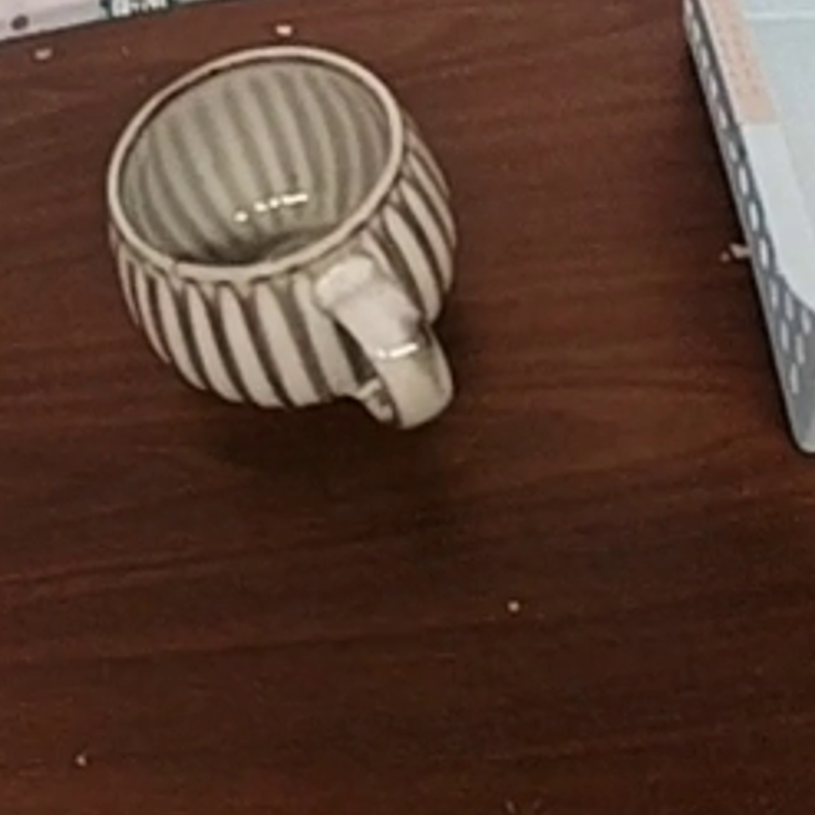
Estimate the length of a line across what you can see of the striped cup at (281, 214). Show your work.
Physical span ≈ 10.8 cm
Edge pixels: (277, 407), (285, 48)
Apparent span = sqrt((285 - 277)^2 + (407 - 48)^2) = 359 px
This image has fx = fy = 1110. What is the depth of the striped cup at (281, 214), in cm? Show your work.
Distance from the camera = focal length * physical span / apparent span = 1110 * 10.8 / 359 = 33.4 cm
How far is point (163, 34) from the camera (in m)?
0.46
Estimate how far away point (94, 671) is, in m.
0.31
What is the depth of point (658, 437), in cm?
32.2
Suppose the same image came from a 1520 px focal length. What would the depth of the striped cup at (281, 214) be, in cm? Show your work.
Distance from the camera = focal length * physical span / apparent span = 1520 * 10.8 / 359 = 45.7 cm
